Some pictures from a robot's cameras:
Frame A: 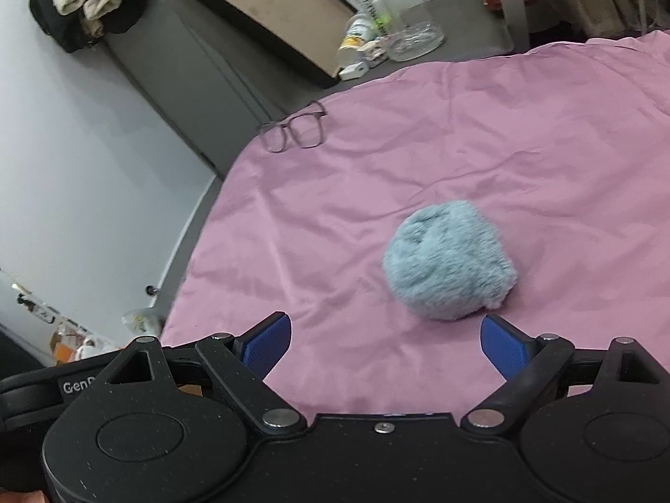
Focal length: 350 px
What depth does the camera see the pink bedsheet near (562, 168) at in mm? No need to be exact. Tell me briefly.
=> The camera is 272 millimetres from the pink bedsheet near (562, 168).
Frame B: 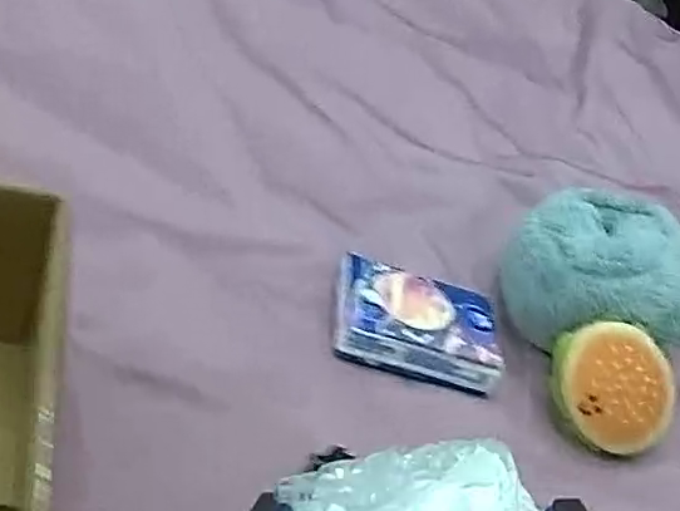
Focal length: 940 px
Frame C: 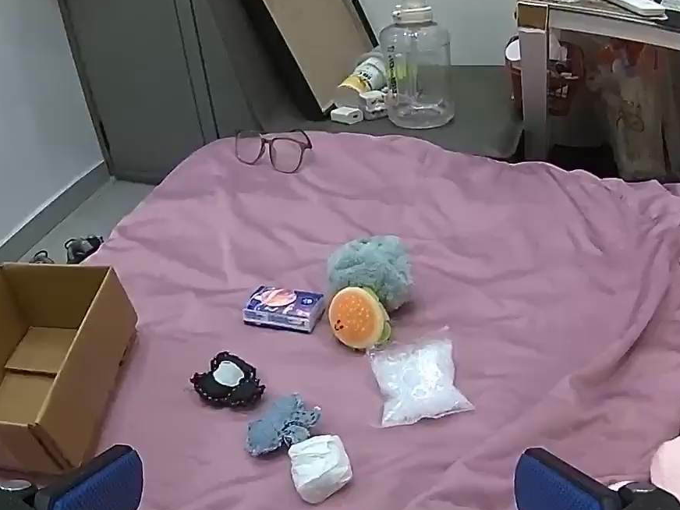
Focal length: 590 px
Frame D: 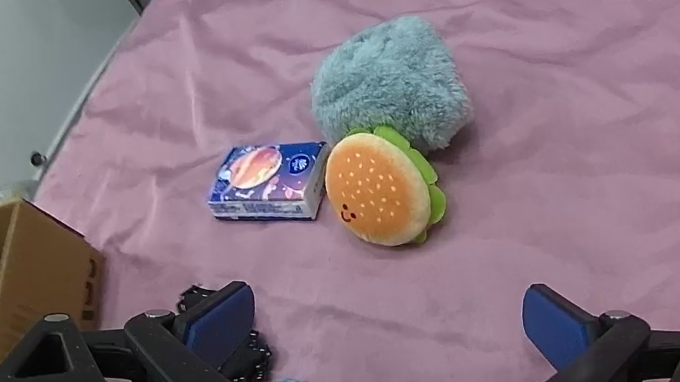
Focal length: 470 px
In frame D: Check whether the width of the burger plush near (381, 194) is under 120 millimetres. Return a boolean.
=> true
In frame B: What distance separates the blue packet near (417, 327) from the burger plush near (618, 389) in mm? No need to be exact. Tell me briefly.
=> Best guess: 90 millimetres.
